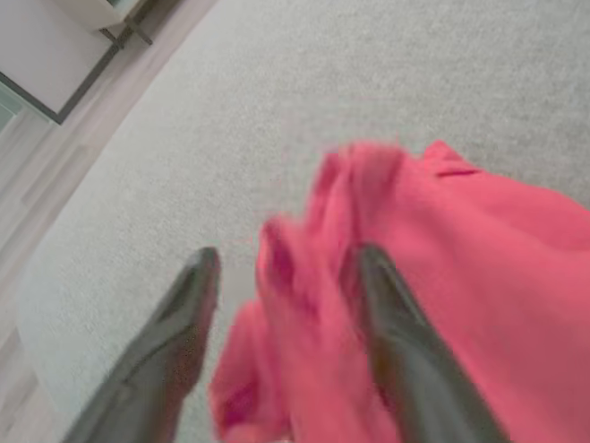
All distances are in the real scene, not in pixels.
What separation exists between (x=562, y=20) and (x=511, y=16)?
2.6 centimetres

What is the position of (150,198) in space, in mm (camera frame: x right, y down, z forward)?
(-117, -19, 355)

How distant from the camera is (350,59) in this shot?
0.898 ft

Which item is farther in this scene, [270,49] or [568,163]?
[270,49]

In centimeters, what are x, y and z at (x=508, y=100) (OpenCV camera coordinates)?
(8.7, -4.9, 18.2)

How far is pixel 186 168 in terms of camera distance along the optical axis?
1.118 ft

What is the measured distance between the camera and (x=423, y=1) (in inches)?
10.22

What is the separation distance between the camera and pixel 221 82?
39.2 cm

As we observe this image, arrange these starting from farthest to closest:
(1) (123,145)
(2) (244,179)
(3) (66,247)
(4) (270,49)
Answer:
(1) (123,145), (3) (66,247), (4) (270,49), (2) (244,179)

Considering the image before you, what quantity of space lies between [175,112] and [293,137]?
204 millimetres

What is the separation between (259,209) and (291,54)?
0.463ft

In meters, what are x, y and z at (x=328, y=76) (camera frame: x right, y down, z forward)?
(0.021, -0.091, 0.278)

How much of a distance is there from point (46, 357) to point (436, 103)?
330 mm

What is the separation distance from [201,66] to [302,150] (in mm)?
249

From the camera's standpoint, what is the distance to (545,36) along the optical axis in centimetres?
18.7

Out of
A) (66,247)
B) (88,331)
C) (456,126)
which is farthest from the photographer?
(66,247)

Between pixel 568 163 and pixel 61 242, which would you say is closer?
pixel 568 163

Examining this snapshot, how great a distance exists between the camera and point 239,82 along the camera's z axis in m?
0.36

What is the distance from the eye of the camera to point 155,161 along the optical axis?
0.39 meters

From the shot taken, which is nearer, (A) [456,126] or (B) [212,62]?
(A) [456,126]

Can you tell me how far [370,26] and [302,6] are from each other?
0.380 ft

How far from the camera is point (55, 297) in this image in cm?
38.3

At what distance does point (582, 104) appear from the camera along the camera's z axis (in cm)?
16.0
